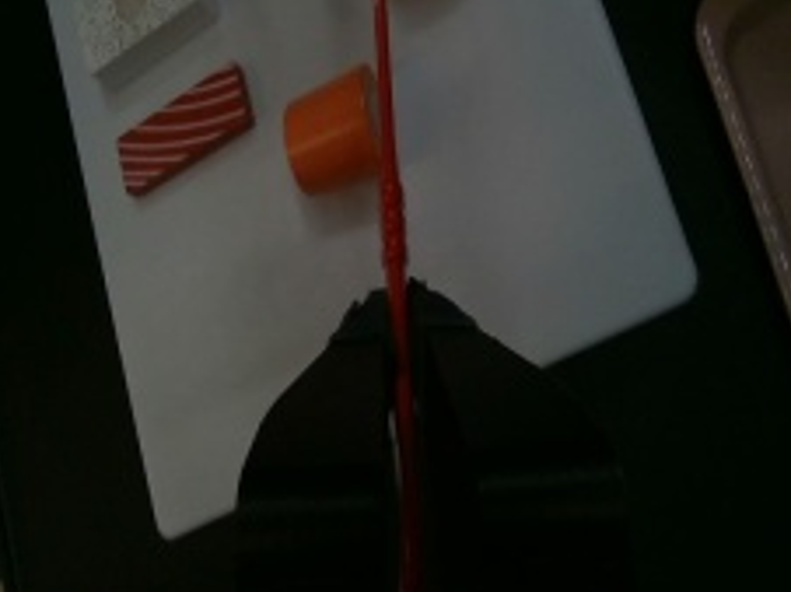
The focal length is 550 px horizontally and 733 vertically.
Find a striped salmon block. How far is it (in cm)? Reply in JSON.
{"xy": [218, 110], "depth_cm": 27.3}
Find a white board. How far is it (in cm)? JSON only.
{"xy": [540, 208], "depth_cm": 23.7}
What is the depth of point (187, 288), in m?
0.280
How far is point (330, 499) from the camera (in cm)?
7.2
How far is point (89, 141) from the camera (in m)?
0.306
